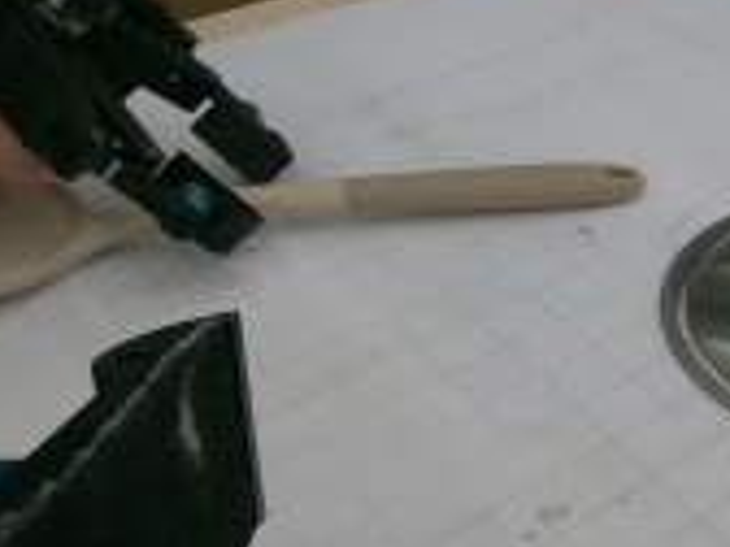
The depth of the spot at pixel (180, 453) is 8.4 cm.
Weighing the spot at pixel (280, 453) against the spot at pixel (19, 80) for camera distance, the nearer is the spot at pixel (280, 453).
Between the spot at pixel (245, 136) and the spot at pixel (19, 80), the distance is 8.1 cm.
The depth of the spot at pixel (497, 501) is 26.7 cm.
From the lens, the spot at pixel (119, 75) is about 39.4 cm away.
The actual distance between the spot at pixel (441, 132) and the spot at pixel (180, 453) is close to 38.9 cm.
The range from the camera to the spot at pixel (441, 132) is 46.1 cm.
